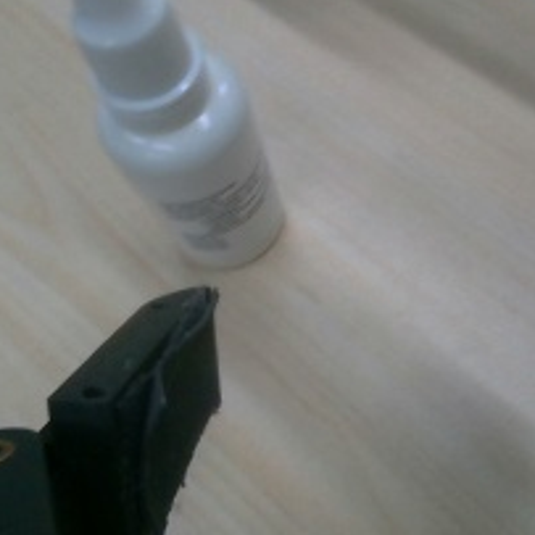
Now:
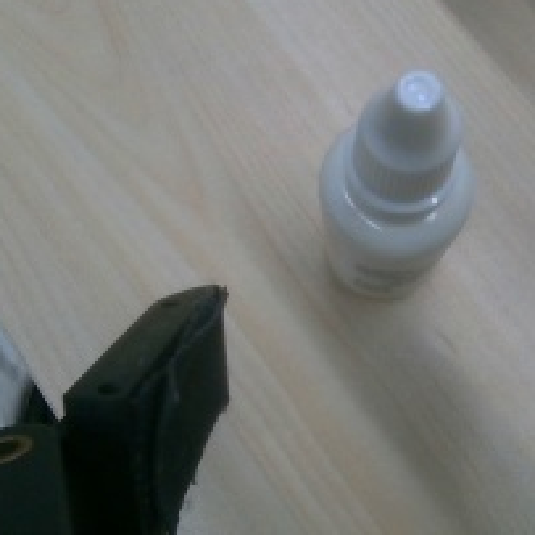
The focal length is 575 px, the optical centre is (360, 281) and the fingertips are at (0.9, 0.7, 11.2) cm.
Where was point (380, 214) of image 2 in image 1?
[137, 121]
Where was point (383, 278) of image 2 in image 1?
[198, 219]
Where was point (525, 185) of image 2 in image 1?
[360, 135]
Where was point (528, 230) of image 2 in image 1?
[370, 173]
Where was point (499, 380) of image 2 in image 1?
[367, 318]
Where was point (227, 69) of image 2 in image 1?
[61, 99]
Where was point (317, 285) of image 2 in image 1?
[169, 269]
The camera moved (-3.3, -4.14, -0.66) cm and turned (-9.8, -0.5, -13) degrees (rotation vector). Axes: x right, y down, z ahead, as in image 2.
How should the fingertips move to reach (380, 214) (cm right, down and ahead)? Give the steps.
Same point in image 1: (137, 121)
Lens distortion: small
Corrected for the turn = (137, 121) rotated by (9.8, 0.5, 13) degrees = (183, -40)
Parallax in y = -40 - 214 = -254 px
Pixels from centre = -40 - 281 = -321 px
Depth = (focal length * move down - pixels from centre * move ahead) / parallax = (575 * (-4.14) - (-321) * (-0.66)) / (-254) = (-2380.5 - 211.86) / (-254) = -2592.36 / (-254) = 10.2 cm
Right of the camera = (x - centre x) * depth / focal length = (380 - 360) * 10.2 / 575 = 0.4 cm
Down from the camera = (y - centre y) * depth / focal length = (214 - 281) * 10.2 / 575 = -1.2 cm
From the fingertips = (right, down, depth) - fingertips = (0.4, -1.2, 10.2) - (0.9, 0.7, 11.2) = (-0.5, -1.9, -1.0) cm
Between the fingers? no
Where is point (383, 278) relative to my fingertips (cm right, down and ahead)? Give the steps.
Same point in image 1: (198, 219)
Lens distortion: small
Corrected for the turn = (198, 219) rotated by (9.8, 0.5, 13) degrees = (227, 81)
Parallax in y = 81 - 278 = -197 px
Pixels from centre = 81 - 281 = -200 px
Depth = (focal length * move down - pixels from centre * move ahead) / parallax = (575 * (-4.14) - (-200) * (-0.66)) / (-197) = (-2380.5 - 132) / (-197) = -2512.5 / (-197) = 12.8 cm
Right of the camera = (x - centre x) * depth / focal length = (383 - 360) * 12.8 / 575 = 0.5 cm
Down from the camera = (y - centre y) * depth / focal length = (278 - 281) * 12.8 / 575 = -0.1 cm
From the fingertips = (right, down, depth) - fingertips = (0.5, -0.1, 12.8) - (0.9, 0.7, 11.2) = (-0.4, -0.8, 1.6) cm
Between the fingers? no
